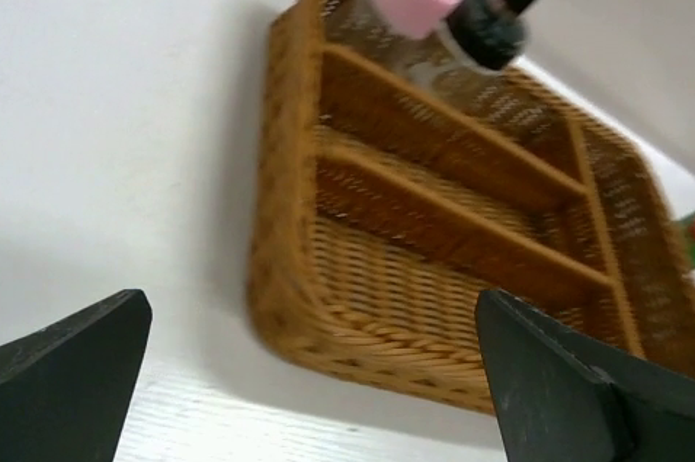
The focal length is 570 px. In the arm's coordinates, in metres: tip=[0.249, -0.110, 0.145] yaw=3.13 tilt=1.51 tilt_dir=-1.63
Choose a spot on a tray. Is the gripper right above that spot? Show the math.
Tray: pixel (404, 204)
Spot straight below the gripper: (142, 429)
Gap right in the image ≈ 0.111 m
Gap up in the image ≈ 0.133 m
Image right, in the arm's axes = (cos(yaw), sin(yaw)) = (cos(3.13), sin(3.13)) = (-1.000, 0.012)
Image up, in the arm's axes = (-sin(yaw), cos(yaw)) = (-0.012, -1.000)
Move = gap right · image right + gap up · image up = 0.111 · (-1.000, 0.012) + 0.133 · (-0.012, -1.000) = (-0.113, -0.132) m
Target = tip + move = (0.249, -0.110) + (-0.113, -0.132) = (0.136, -0.242) m
Length of the move = √((-0.113)² + (-0.132)²) = 0.174 m
Lined up (within 0.02 m)? 0.174 ≥ 0.02, so no
